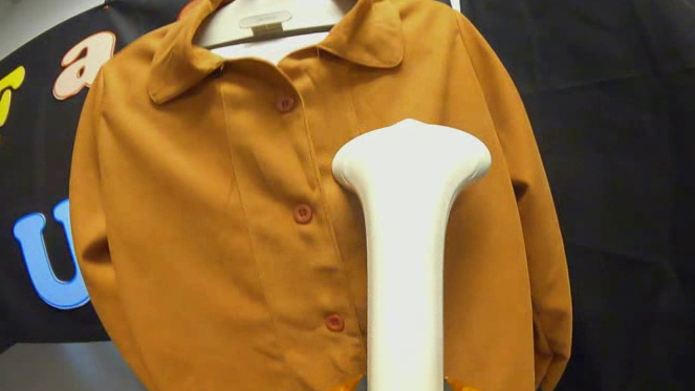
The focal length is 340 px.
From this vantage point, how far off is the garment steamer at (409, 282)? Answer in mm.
Estimated at 126 mm.
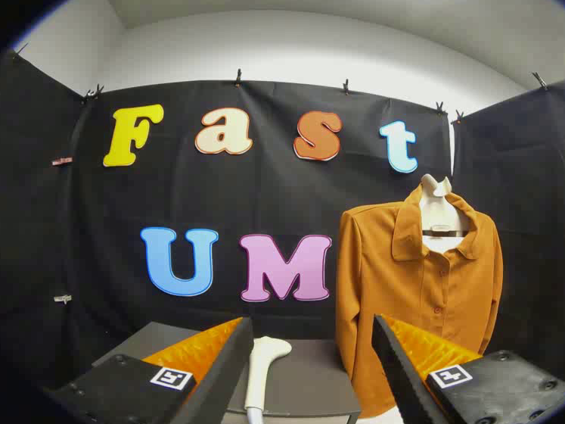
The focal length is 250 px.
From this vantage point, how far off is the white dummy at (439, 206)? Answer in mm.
Estimated at 443 mm.
